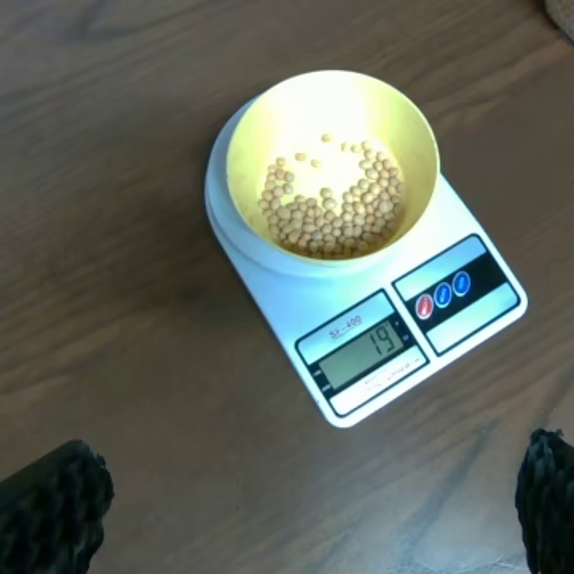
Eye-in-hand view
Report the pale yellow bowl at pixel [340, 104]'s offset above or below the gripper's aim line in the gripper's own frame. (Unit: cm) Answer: Shift 3.4 cm up.
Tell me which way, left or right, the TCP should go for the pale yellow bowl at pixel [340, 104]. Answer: Looks like right.
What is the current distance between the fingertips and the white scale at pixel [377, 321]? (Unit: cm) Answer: 23.5 cm in a straight line.
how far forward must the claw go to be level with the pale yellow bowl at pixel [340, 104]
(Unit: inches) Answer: Looks like 10.5 in.
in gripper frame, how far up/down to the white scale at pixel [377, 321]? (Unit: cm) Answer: It's 9.0 cm down.
